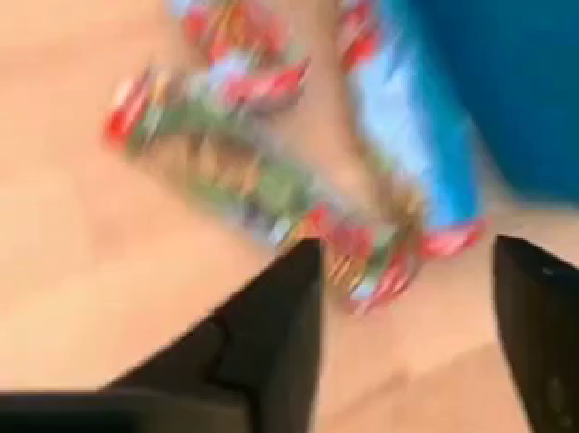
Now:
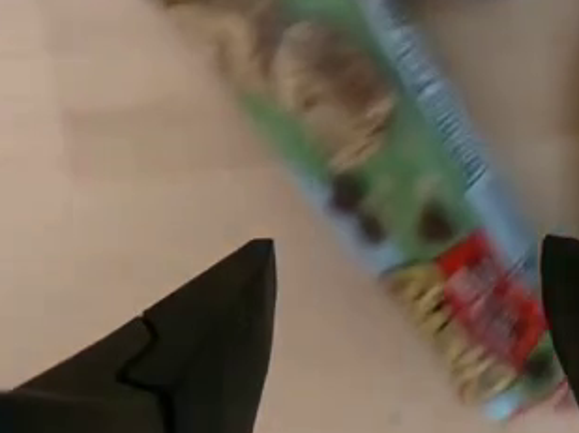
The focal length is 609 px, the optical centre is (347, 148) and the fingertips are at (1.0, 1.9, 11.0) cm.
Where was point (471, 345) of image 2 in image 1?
[336, 258]
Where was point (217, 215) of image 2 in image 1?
[179, 253]
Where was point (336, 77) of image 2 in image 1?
[232, 148]
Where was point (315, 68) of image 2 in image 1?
[217, 151]
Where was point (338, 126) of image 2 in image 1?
[234, 171]
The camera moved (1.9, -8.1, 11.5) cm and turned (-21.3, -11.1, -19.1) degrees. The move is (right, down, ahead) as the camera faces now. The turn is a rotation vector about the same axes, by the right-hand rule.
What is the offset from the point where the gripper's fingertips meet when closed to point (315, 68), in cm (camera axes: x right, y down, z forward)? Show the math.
In image 1: (217, 151)
Lens distortion: small
Without the rotation = (217, 151) rotated by (21.3, 11.1, 19.1) degrees = (377, -106)
Disparity in y = -106 − 68 = -174 px
Pixels from centre = -106 − 148 = -254 px
Depth = (focal length × move down − pixels from centre × move ahead) ÷ disparity = (609 × (-8.1) − (-254) × 11.5) ÷ (-174) = (-4932.9 − (-2921)) ÷ (-174) = -2011.9 ÷ (-174) = 11.6 cm
Right of the camera = (x − centre x) × depth ÷ focal length = (315 − 347) × 11.6 ÷ 609 = -0.6 cm
Down from the camera = (y − centre y) × depth ÷ focal length = (68 − 148) × 11.6 ÷ 609 = -1.5 cm
From the fingertips = (right, down, depth) − fingertips = (-0.6, -1.5, 11.6) − (1.0, 1.9, 11.0) = (-1.6, -3.4, 0.6) cm
Between the fingers? no
